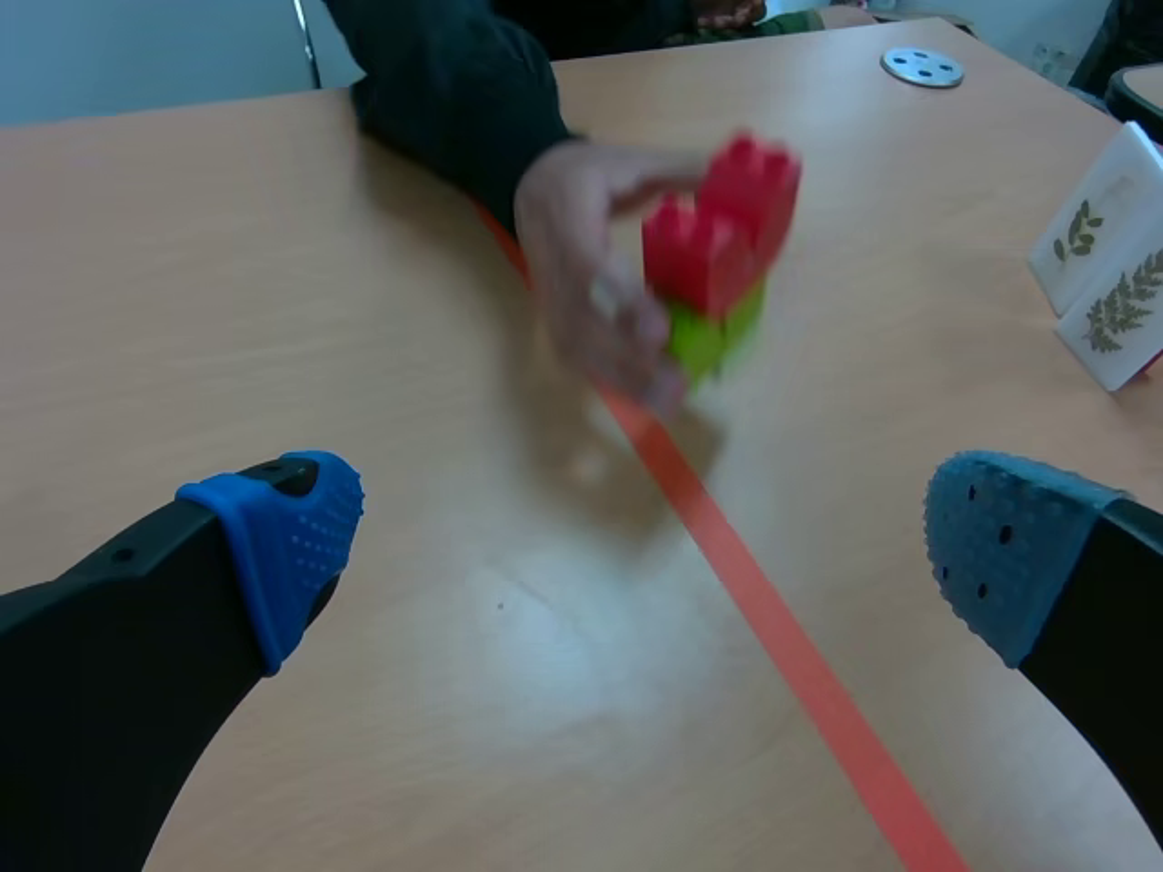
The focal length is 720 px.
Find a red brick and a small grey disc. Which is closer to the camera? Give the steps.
Red brick: at (725, 226), depth ≈ 26.3 cm
Small grey disc: at (922, 68), depth ≈ 58.9 cm
Depths: 26.3 < 58.9
Closer to the camera: red brick
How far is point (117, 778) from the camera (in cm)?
6.9
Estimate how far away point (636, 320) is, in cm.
27.1
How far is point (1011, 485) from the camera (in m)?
0.089
